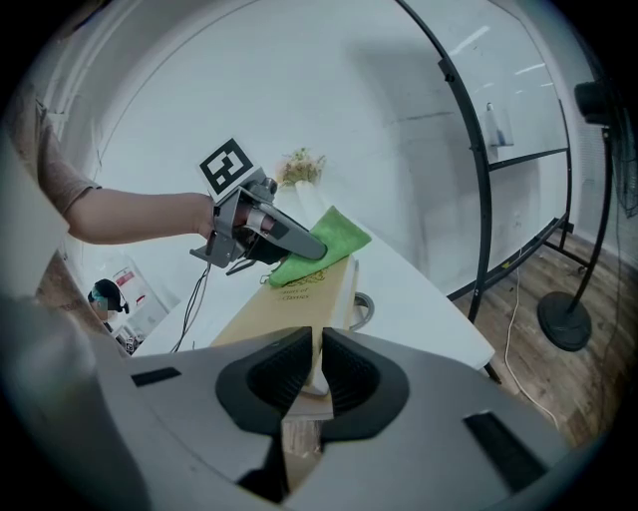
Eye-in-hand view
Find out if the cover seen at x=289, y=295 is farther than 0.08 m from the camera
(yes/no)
Yes.

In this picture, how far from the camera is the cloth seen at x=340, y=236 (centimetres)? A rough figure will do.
20 cm.

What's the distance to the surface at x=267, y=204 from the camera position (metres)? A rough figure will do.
0.17 m.

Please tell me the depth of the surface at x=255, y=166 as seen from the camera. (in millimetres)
140 mm.

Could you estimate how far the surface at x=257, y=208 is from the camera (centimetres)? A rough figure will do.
16 cm.

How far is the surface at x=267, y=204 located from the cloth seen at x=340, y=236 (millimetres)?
100 mm.

